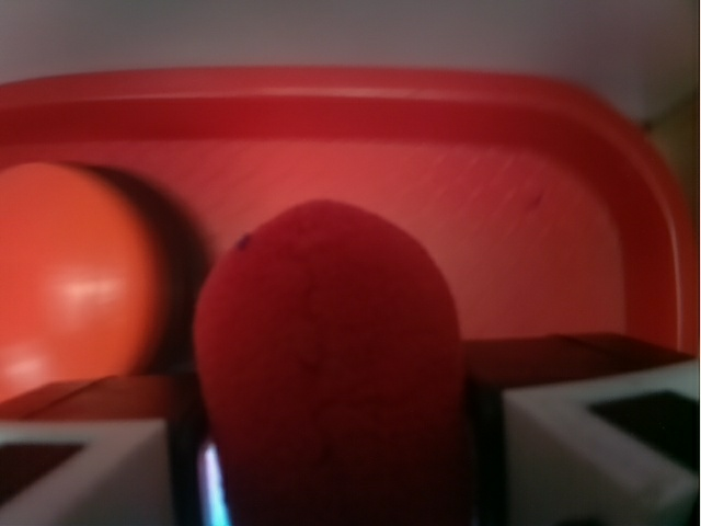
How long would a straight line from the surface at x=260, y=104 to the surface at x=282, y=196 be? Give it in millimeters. 33 mm
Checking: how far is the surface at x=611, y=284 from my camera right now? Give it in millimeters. 134 mm
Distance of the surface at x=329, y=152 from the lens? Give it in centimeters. 13.6 cm
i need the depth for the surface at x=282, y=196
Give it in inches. 5.3 in
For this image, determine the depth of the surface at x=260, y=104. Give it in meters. 0.125 m
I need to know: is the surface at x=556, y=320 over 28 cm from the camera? no
